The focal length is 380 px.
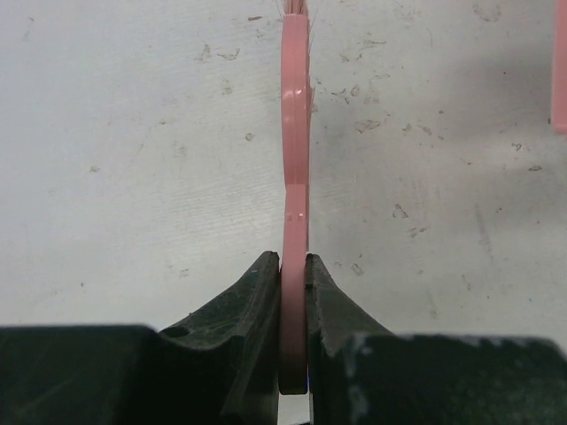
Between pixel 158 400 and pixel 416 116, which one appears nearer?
pixel 158 400

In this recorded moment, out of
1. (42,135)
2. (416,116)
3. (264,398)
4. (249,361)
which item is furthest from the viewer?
(42,135)

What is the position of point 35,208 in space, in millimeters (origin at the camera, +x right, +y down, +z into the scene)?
(-212, -3, 339)

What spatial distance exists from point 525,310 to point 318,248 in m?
0.177

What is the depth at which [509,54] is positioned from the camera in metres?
0.325

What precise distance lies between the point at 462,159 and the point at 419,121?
0.049 meters

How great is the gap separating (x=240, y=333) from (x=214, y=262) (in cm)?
25.4

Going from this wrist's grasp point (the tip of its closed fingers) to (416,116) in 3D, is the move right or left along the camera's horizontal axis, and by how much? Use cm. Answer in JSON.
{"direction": "right", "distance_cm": 11.1}

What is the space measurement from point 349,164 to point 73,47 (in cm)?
26.9

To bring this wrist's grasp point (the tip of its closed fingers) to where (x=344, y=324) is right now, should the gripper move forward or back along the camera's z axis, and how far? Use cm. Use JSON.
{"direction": "back", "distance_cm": 7.0}

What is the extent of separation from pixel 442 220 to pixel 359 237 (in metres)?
0.071

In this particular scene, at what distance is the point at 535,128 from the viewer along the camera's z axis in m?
0.315

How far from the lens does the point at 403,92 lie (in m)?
0.328

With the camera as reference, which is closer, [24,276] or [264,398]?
[264,398]

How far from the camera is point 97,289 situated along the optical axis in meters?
0.327

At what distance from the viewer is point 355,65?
0.334m

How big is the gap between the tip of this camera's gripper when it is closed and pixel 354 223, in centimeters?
17.7

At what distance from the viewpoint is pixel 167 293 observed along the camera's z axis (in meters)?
0.322

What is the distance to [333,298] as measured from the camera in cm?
9.5

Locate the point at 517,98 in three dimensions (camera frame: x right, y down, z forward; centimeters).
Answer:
(20.3, -9.9, 32.0)

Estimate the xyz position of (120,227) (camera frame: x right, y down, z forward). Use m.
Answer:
(-0.137, 0.013, 0.332)

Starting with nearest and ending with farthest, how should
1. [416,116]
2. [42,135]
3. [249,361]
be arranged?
1. [249,361]
2. [416,116]
3. [42,135]

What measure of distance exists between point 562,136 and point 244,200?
277 mm

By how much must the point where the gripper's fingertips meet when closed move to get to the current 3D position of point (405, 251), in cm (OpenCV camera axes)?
(9.7, 1.4, 16.2)

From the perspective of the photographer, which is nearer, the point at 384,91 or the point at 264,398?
the point at 264,398

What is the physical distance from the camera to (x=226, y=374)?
5.8 cm

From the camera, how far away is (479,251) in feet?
1.007
